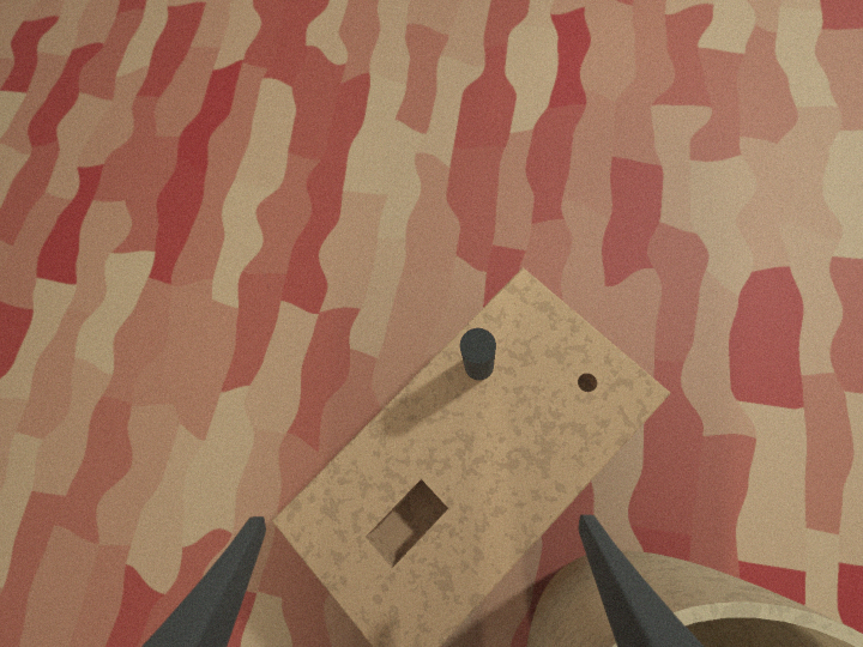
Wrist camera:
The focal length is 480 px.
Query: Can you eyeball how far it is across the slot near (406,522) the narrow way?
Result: 1.3cm
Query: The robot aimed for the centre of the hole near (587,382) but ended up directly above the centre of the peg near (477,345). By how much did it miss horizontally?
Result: 3.6cm
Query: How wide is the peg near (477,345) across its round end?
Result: 1.0cm
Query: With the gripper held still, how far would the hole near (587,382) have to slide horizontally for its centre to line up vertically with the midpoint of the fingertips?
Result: 5.8cm
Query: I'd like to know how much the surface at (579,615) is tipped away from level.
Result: 88°
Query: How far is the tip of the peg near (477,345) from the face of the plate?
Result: 3.4cm
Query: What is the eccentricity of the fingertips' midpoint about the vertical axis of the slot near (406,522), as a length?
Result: 1.6cm
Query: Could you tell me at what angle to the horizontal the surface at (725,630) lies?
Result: 80°
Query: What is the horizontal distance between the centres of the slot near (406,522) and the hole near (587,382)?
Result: 7.3cm
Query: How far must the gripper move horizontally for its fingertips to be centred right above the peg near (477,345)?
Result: 4.2cm
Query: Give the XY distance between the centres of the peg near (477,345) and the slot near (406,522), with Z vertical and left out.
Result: 5.5cm
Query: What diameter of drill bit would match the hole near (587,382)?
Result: 0.6cm
